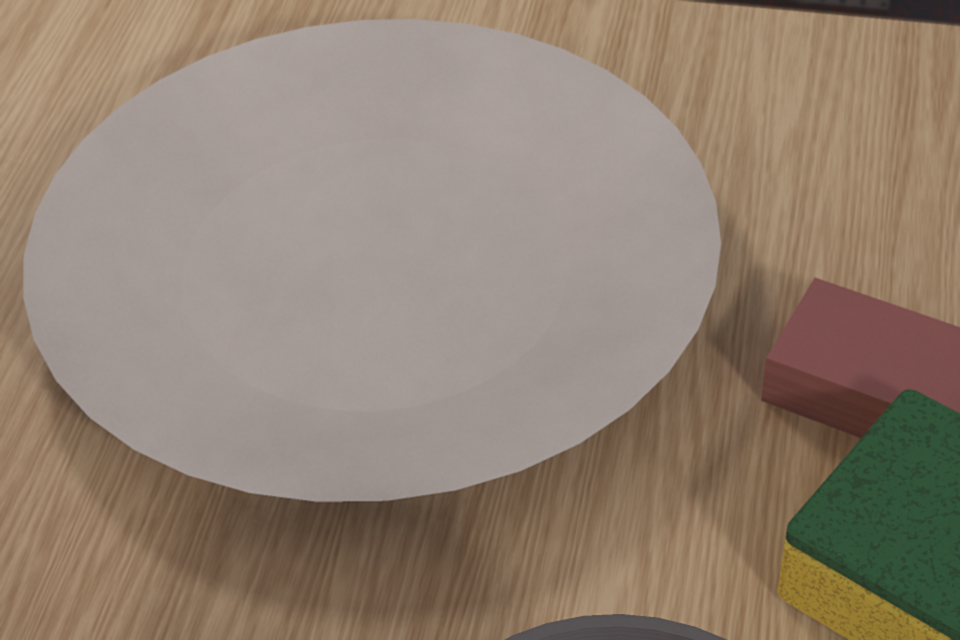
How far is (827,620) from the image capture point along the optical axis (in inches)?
17.85

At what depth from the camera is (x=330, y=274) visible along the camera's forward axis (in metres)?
0.546

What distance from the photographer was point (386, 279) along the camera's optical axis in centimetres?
54.4

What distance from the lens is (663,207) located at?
0.546 meters

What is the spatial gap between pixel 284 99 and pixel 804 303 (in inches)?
7.43

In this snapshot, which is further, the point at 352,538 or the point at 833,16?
the point at 833,16

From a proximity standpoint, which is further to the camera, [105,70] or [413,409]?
[105,70]

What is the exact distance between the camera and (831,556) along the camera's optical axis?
17.19 inches

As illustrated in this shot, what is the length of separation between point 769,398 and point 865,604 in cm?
8.5

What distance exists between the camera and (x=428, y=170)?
578 mm

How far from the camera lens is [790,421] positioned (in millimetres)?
505

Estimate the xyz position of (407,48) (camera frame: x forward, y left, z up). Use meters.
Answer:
(0.603, 0.024, 0.091)

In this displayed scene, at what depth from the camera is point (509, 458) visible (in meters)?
0.475

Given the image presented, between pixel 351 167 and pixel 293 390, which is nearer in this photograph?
pixel 293 390

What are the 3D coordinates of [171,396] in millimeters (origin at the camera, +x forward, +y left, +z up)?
(503, 86, -21)

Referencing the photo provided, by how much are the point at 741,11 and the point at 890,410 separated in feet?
0.709

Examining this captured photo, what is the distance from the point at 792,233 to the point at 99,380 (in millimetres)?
215
